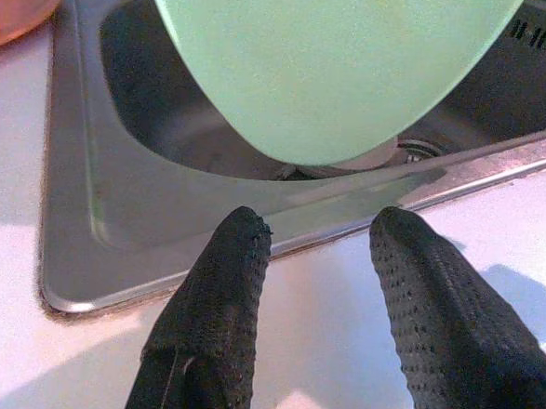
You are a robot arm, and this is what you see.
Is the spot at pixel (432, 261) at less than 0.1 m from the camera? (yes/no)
yes
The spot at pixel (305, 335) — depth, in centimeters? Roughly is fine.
13 cm
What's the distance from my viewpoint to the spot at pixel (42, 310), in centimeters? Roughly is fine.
13 cm
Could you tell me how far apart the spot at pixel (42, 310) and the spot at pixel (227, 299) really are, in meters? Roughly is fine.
0.10 m
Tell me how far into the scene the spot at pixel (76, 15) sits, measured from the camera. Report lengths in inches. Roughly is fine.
13 in
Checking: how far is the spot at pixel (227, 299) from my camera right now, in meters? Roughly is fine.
0.07 m
